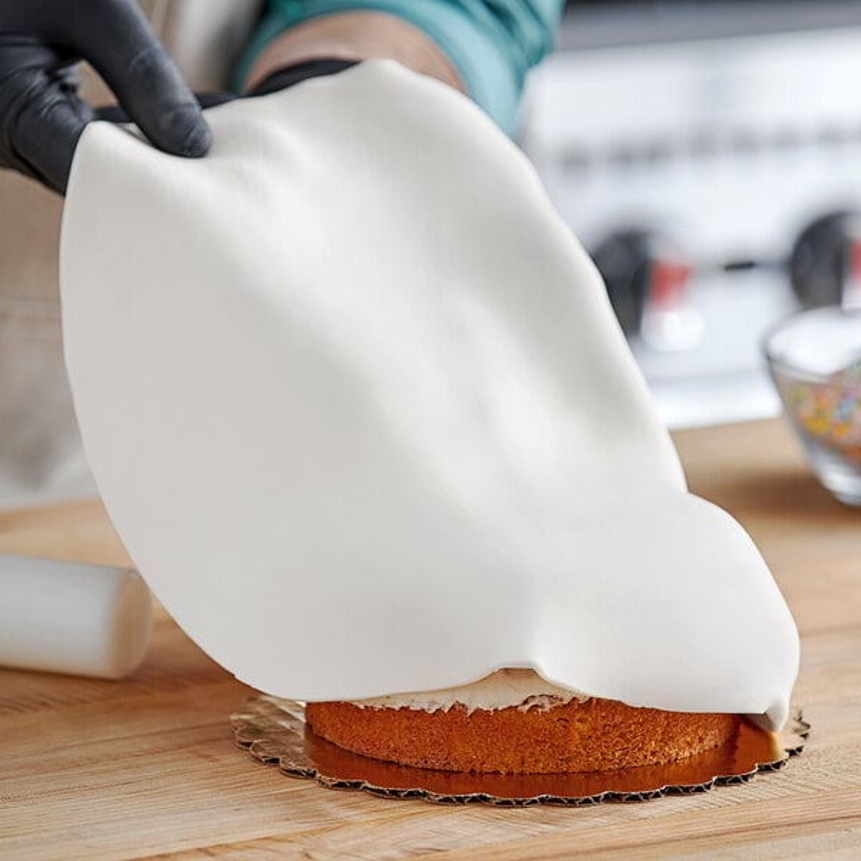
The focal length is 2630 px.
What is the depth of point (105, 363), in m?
0.971
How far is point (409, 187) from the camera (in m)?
1.025
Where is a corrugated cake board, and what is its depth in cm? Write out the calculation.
Position in the image: (438, 787)
Endpoints: (240, 744), (800, 752)
Size in the image = √((800 − 240)² + (752 − 744)²) = 560 px
True size ≈ 20.1 cm
Distance from the camera = focal length × true size / size in the image = 2630 × 20.1 / 560 = 94.4 cm
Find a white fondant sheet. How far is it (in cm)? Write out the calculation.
Position in the image: (389, 418)
Endpoints: (79, 148), (779, 722)
Size in the image = √((779 − 79)² + (722 − 148)²) = 905 px
True size ≈ 33.1 cm
Distance from the camera = focal length × true size / size in the image = 2630 × 33.1 / 905 = 96.2 cm
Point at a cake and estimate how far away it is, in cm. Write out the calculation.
Position in the image: (517, 729)
Endpoints: (306, 716), (732, 734)
Size in the image = √((732 − 306)² + (734 − 716)²) = 426 px
True size ≈ 15.3 cm
Distance from the camera = focal length × true size / size in the image = 2630 × 15.3 / 426 = 94.5 cm
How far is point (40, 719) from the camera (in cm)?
99.8
